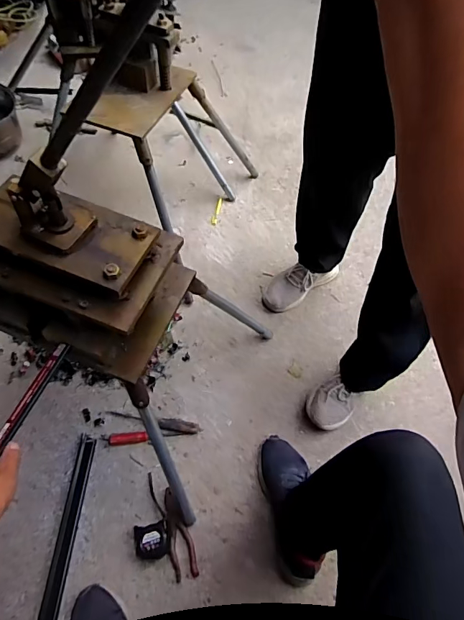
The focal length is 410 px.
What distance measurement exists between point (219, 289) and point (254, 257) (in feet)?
0.627

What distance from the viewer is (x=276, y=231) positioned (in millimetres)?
1369

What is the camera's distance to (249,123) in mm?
1659

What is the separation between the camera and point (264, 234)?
4.479ft

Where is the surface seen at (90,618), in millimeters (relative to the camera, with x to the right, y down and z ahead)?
(-260, 568, 762)

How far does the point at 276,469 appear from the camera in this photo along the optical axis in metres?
0.918

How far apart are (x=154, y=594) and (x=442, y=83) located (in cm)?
96.0

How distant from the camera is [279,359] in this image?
112.6cm

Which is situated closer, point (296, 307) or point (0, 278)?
point (0, 278)

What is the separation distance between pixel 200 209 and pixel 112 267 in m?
0.829

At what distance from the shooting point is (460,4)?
0.630 feet

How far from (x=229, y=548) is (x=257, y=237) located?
2.916 feet

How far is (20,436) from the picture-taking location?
3.137ft

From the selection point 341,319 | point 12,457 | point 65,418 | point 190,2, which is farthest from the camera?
point 190,2

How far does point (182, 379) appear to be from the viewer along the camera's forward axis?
1.072 metres

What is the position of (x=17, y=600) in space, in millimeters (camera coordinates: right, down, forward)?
(-422, 572, 814)

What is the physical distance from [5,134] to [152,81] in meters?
0.634

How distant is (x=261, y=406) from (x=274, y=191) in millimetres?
797

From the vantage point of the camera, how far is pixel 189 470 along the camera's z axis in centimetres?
96.0

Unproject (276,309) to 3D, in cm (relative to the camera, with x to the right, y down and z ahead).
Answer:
(12.9, -0.1, 119.3)

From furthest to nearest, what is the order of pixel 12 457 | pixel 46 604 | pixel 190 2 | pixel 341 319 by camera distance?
pixel 190 2, pixel 341 319, pixel 46 604, pixel 12 457

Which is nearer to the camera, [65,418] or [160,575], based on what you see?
[160,575]

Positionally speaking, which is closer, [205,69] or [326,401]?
[326,401]
